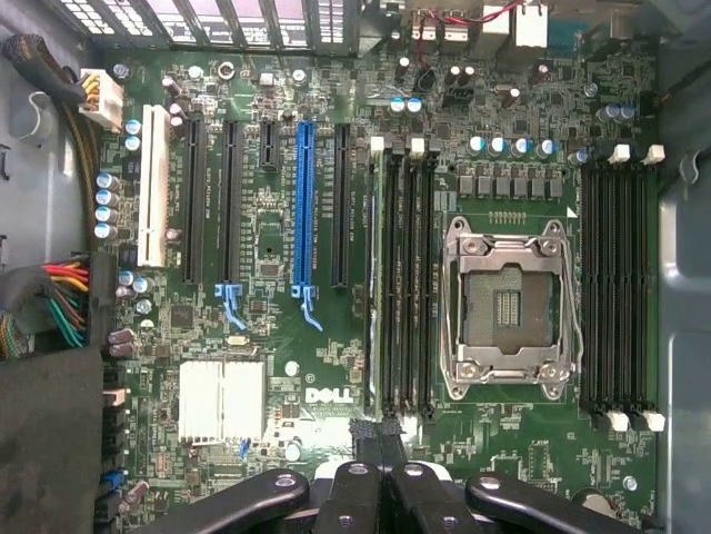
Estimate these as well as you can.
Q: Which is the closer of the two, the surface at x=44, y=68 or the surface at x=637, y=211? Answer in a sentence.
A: Weighing the surface at x=44, y=68 against the surface at x=637, y=211 for camera distance, the nearer is the surface at x=44, y=68.
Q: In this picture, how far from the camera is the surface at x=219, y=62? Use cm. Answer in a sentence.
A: The depth of the surface at x=219, y=62 is 24.8cm.
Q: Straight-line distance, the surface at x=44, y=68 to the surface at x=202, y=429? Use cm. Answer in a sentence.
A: The vector from the surface at x=44, y=68 to the surface at x=202, y=429 has a length of 18.5cm.
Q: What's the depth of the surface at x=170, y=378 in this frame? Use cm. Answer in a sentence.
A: The z-distance from the camera to the surface at x=170, y=378 is 24.2cm.
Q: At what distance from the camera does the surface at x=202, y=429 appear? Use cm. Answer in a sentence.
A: The surface at x=202, y=429 appears at a camera distance of 23.2cm.
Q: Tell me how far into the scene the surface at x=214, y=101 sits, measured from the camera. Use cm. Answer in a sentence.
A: In camera coordinates, the surface at x=214, y=101 has a depth of 24.7cm.
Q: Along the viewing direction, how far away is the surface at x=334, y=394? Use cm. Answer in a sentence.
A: The surface at x=334, y=394 lies at roughly 24.5cm from the camera.
